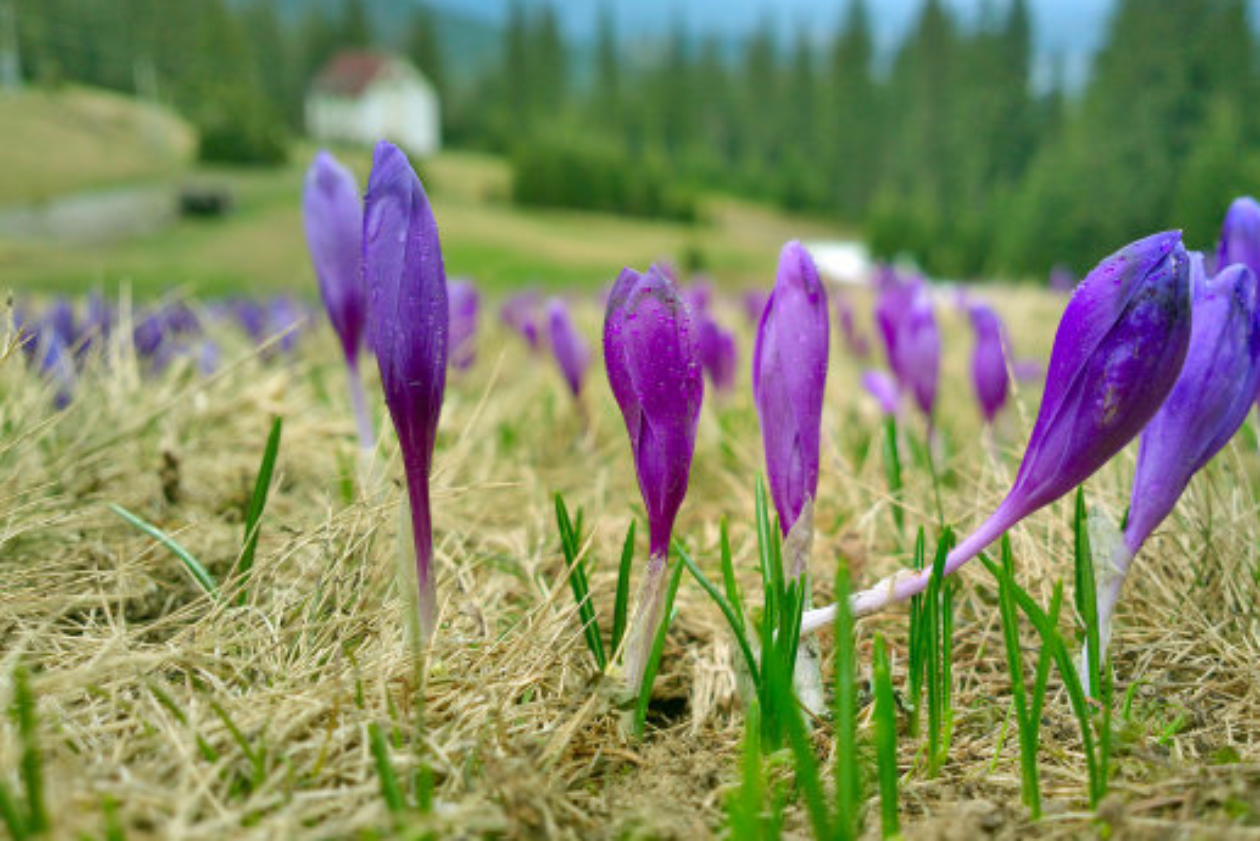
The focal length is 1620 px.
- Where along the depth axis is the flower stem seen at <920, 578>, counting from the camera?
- 12.9 inches.
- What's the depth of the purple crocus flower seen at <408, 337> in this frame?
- 12.8 inches.
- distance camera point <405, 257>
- 12.7 inches.
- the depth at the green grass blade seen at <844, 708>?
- 11.1 inches.
